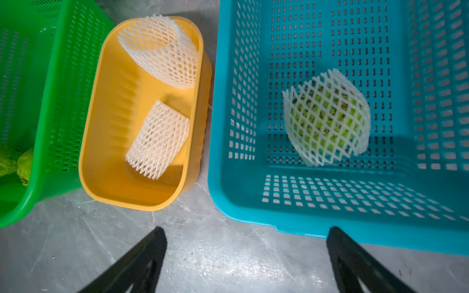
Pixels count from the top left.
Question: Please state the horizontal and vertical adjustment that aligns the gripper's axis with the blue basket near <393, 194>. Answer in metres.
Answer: Right 0.156 m, down 0.034 m.

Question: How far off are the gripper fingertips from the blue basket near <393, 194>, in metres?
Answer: 0.174 m.

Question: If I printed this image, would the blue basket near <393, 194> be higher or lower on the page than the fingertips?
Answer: Higher.

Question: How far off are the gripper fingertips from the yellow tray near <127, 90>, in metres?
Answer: 0.301 m.

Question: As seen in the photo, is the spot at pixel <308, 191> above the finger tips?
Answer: Yes.

